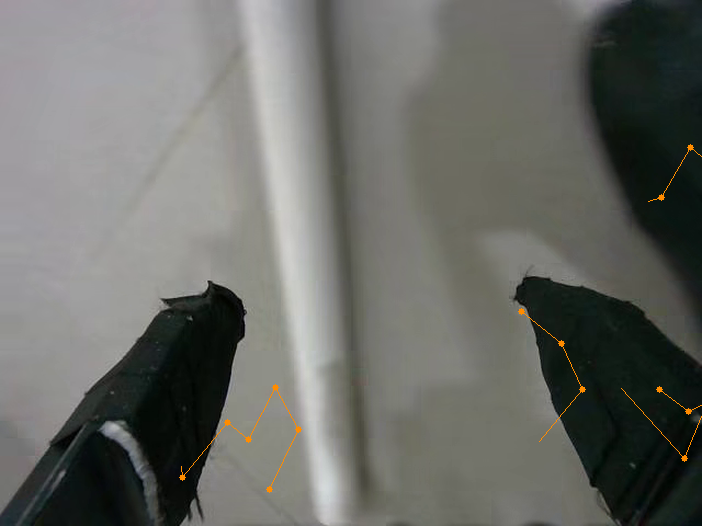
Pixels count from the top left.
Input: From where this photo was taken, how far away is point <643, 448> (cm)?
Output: 6.6
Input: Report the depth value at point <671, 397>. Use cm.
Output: 6.2
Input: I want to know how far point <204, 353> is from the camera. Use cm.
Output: 8.0
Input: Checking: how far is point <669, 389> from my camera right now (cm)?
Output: 6.3
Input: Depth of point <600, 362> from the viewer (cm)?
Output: 7.6
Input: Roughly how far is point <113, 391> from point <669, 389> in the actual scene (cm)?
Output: 7.9
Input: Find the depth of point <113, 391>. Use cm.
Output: 6.4
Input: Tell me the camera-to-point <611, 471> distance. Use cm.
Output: 7.2
